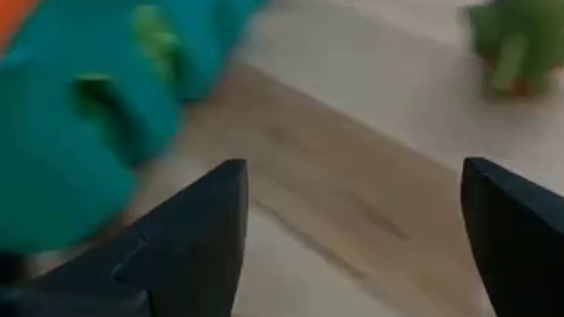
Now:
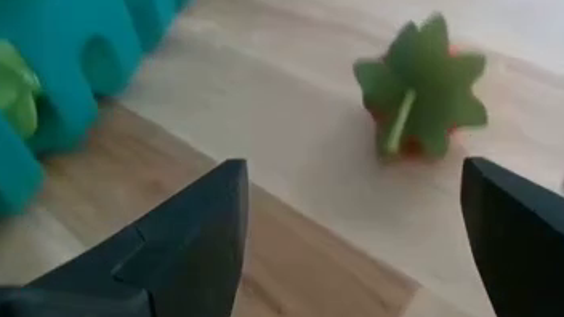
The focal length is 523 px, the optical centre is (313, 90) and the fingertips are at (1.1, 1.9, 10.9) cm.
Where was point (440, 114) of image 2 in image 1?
[543, 55]
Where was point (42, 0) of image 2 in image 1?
out of view
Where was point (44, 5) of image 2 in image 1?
out of view
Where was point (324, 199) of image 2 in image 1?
[432, 136]
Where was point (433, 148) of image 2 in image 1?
[535, 86]
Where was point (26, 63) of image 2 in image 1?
[167, 24]
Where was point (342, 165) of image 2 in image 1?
[448, 105]
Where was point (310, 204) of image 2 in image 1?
[418, 140]
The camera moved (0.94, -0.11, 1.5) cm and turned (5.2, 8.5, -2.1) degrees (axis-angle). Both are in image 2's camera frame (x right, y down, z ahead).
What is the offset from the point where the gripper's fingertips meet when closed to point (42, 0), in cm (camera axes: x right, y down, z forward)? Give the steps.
Same point in image 1: out of view, so can't triangulate
Estimated depth ≈ 13.8 cm
Right of the camera = (x − centre x) × depth / focal length = (42 − 313) × 13.8 / 523 = -7.2 cm
Down from the camera = (y − centre y) × depth / focal length = (0 − 90) × 13.8 / 523 = -2.4 cm
From the fingertips = (right, down, depth) − fingertips = (-7.2, -2.4, 13.8) − (1.1, 1.9, 10.9) = (-8.3, -4.3, 2.9) cm
Between the fingers? no
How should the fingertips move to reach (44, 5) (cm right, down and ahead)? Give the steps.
Same point in image 1: out of view, so can't triangulate
Estimated depth ≈ 13.9 cm
Right of the camera = (x − centre x) × depth / focal length = (44 − 313) × 13.9 / 523 = -7.1 cm
Down from the camera = (y − centre y) × depth / focal length = (5 − 90) × 13.9 / 523 = -2.3 cm
From the fingertips = (right, down, depth) − fingertips = (-7.1, -2.3, 13.9) − (1.1, 1.9, 10.9) = (-8.2, -4.2, 3.0) cm
Between the fingers? no
